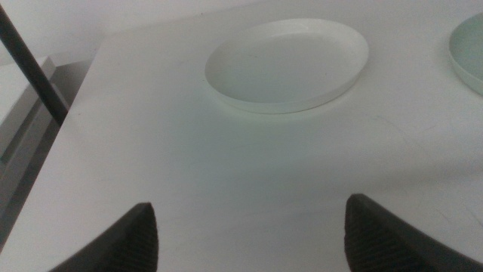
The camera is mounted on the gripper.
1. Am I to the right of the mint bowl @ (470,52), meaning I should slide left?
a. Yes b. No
b
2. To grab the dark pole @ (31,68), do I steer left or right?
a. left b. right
a
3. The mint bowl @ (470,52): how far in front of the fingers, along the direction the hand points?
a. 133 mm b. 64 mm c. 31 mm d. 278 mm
d
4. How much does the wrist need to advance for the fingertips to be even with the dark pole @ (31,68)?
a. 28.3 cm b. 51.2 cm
a
